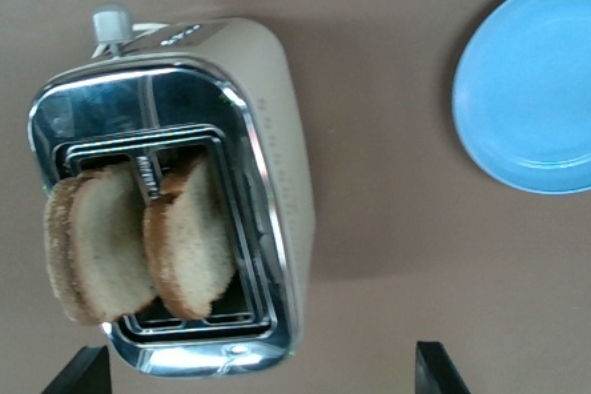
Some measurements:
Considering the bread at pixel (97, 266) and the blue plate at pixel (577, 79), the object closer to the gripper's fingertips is the bread.
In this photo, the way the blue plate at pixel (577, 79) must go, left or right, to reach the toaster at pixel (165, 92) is left.
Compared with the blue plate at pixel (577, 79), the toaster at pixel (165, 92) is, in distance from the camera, closer.
